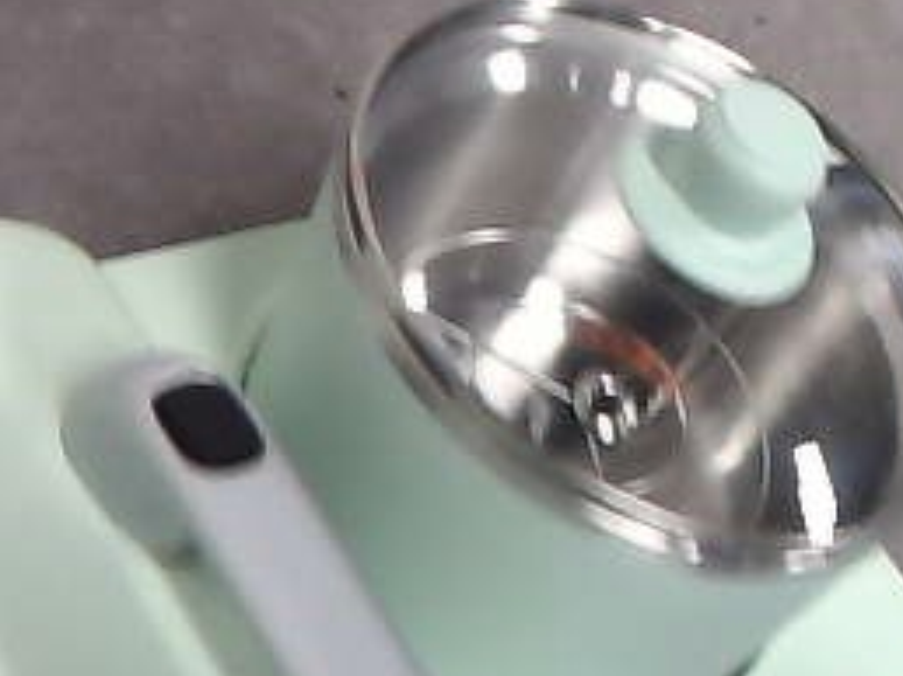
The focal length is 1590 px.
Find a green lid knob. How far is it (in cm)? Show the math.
Pixel: (722, 190)
Endpoints: (658, 253), (828, 148)
Size in pixels = sqrt((828 - 658)**2 + (253 - 148)**2) = 200 px
Physical size ~ 4.4 cm
Depth = focal length * physical size / size in pixels = 1590 * 4.4 / 200 = 35.0 cm
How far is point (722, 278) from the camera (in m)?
0.339
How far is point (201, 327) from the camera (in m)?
0.400
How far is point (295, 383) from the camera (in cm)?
35.3
